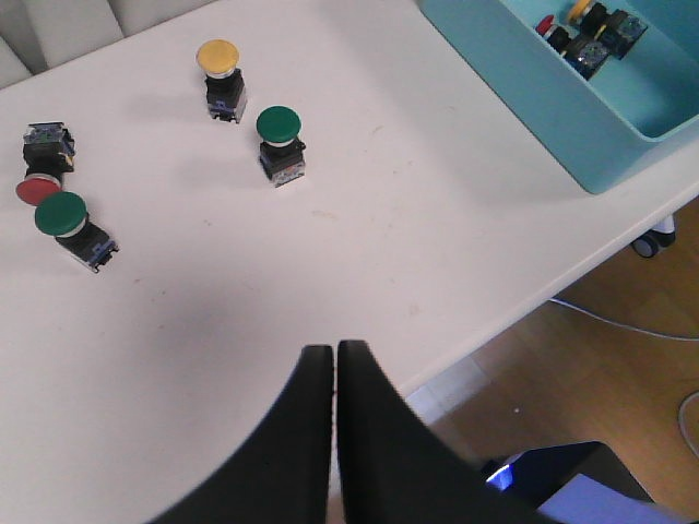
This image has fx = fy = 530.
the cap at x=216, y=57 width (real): 4 cm
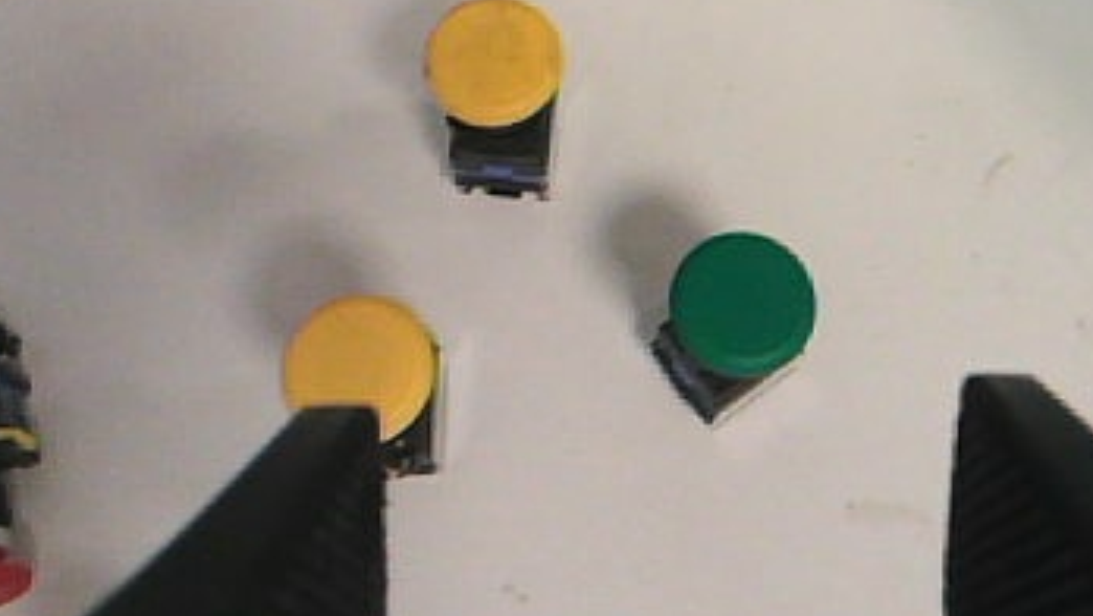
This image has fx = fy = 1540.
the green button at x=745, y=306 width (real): 4 cm
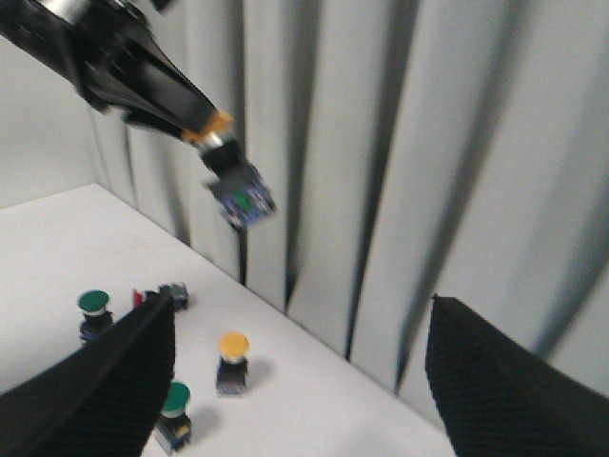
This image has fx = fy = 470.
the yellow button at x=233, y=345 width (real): 4 cm
